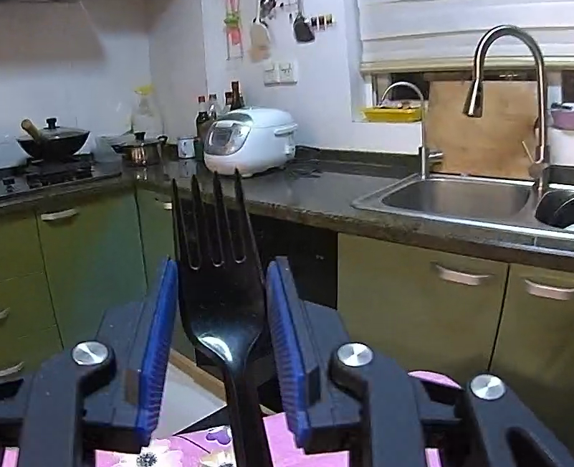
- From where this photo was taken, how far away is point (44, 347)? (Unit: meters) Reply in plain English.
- That's 1.40 m.
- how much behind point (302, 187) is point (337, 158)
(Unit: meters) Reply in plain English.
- The gap is 0.35 m.
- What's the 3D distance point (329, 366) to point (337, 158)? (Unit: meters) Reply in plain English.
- Just about 1.57 m.
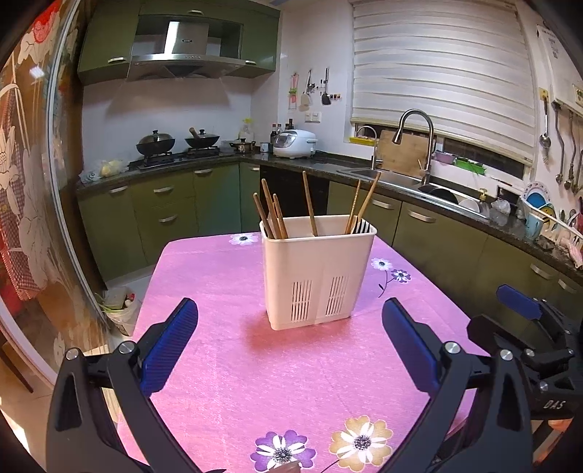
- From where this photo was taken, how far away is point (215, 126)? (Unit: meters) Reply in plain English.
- That's 1.94 m.
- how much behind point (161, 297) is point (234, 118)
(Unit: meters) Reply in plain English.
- The gap is 1.69 m.
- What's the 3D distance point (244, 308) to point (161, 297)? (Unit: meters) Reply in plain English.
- Just about 0.16 m.
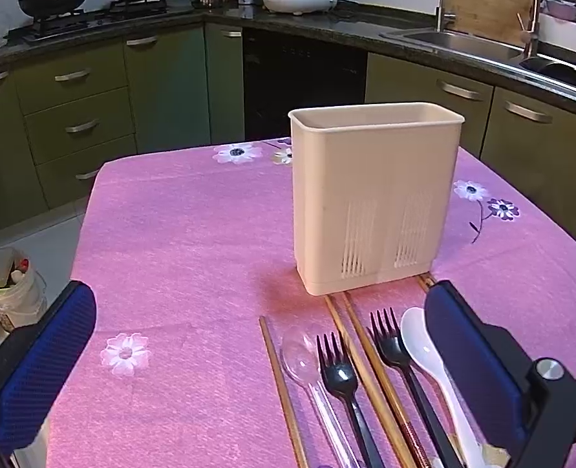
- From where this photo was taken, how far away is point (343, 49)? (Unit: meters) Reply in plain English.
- That's 1.13 m.
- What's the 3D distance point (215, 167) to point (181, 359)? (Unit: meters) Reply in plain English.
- Just about 0.33 m.
